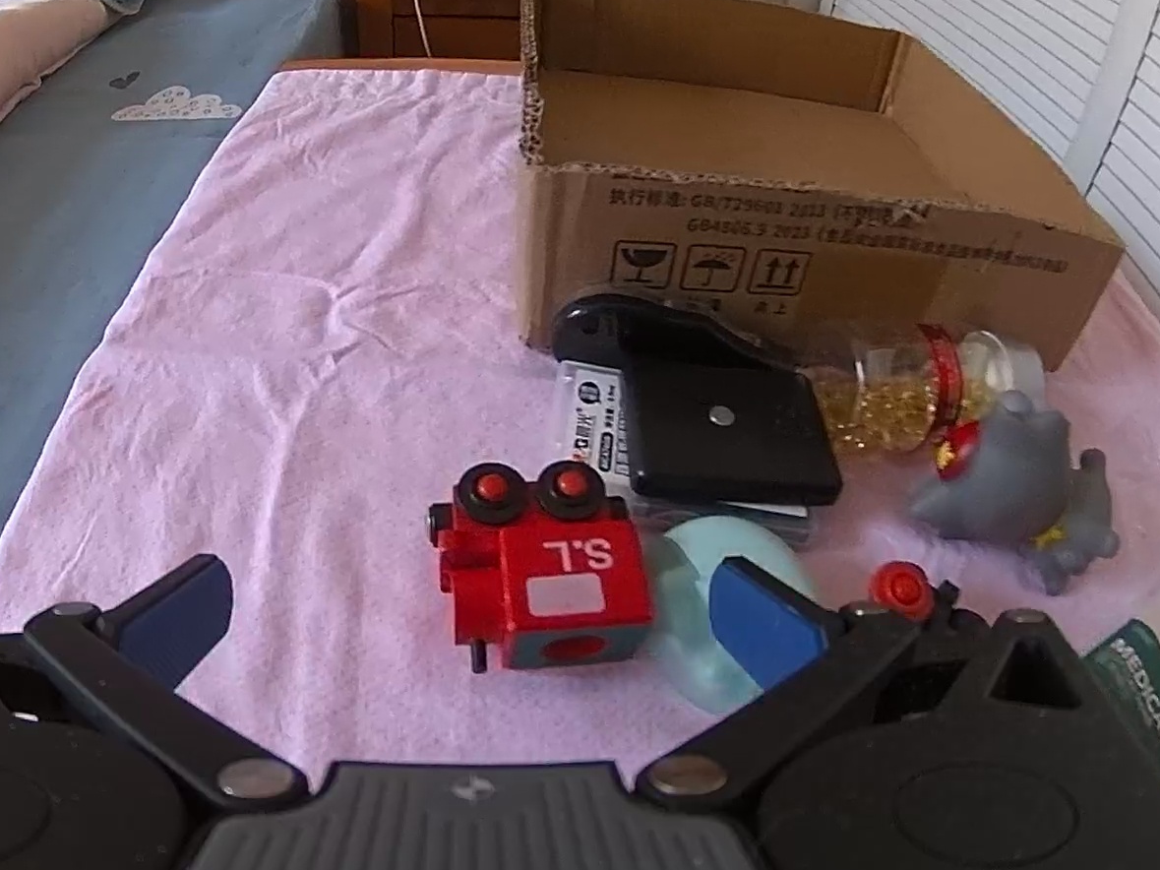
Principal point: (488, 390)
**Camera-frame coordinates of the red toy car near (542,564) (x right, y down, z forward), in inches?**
[0.7, 1.7, 6.9]

